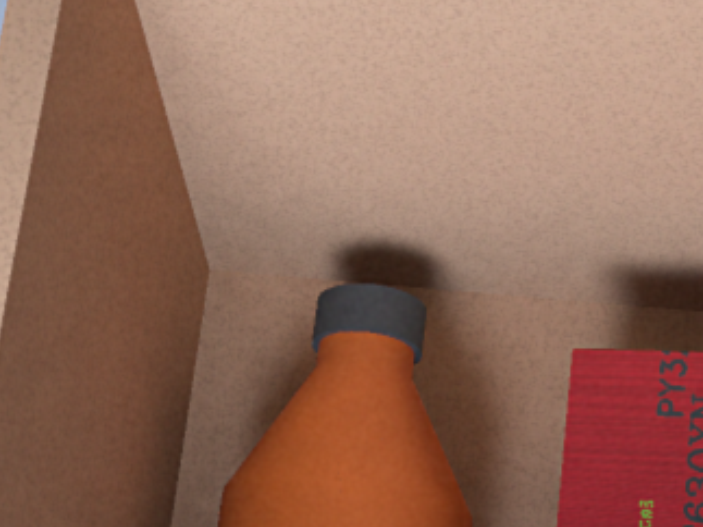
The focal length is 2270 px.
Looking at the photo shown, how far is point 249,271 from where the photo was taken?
26.01 inches

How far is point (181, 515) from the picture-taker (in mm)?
633

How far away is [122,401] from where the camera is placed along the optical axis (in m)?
0.547

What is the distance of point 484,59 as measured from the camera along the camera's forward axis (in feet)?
1.741

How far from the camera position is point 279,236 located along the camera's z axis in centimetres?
63.6

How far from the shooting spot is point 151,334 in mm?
578
